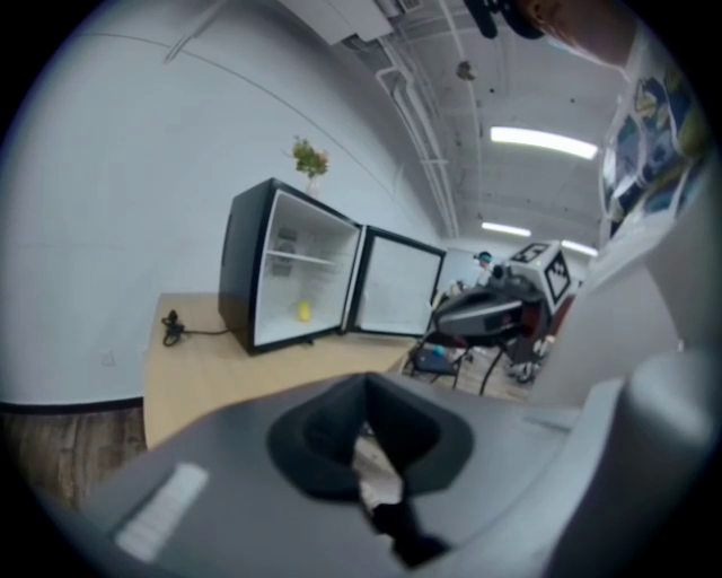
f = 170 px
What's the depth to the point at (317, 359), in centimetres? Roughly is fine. Maybe 49 centimetres.
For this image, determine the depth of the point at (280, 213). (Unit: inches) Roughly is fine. I'd say 21 inches.
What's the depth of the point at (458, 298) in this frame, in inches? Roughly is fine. Depth: 9 inches.
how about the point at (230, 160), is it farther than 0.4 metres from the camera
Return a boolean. True
